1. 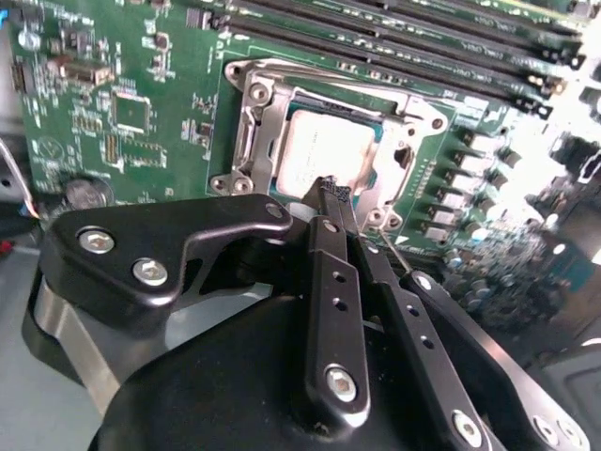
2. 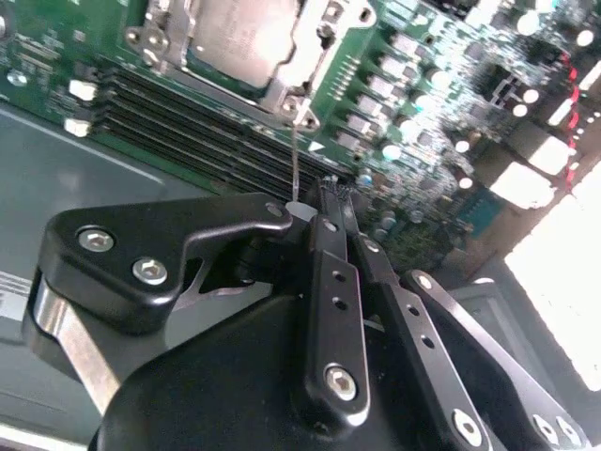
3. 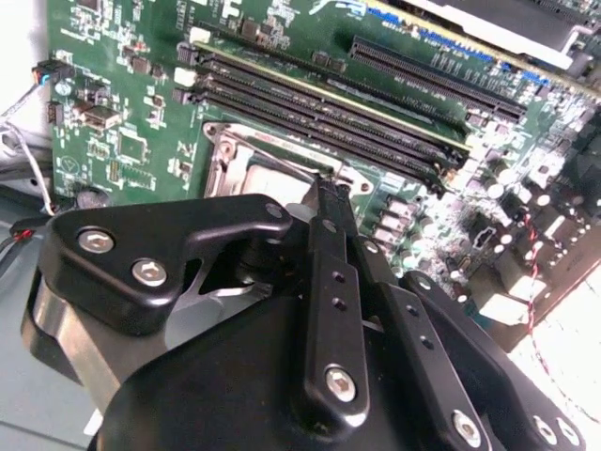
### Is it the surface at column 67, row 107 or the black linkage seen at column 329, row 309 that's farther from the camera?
The surface at column 67, row 107

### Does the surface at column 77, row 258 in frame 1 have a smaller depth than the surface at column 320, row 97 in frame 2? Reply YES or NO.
YES

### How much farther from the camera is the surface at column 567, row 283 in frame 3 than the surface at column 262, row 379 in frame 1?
12.9 centimetres

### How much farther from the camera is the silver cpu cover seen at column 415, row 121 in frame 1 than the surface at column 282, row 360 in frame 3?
9.6 centimetres

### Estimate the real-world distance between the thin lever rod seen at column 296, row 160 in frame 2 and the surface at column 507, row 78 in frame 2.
Roughly 10.8 centimetres

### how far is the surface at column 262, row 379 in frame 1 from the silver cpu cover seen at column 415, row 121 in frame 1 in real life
Roughly 13.8 centimetres

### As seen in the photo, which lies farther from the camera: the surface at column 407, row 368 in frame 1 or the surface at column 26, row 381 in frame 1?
The surface at column 26, row 381 in frame 1

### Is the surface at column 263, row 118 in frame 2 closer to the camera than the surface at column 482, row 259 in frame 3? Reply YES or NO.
YES

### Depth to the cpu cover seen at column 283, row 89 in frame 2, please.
Roughly 17.9 centimetres

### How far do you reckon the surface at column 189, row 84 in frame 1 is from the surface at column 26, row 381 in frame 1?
Roughly 14.3 centimetres

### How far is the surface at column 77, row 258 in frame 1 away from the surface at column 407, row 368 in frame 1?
Roughly 6.7 centimetres

